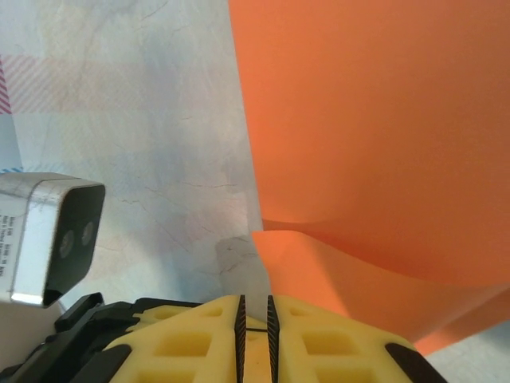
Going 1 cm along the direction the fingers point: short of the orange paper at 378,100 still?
Yes.
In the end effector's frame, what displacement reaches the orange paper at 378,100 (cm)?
Move the gripper 3.6 cm to the right, 5.6 cm up and 2.7 cm forward.
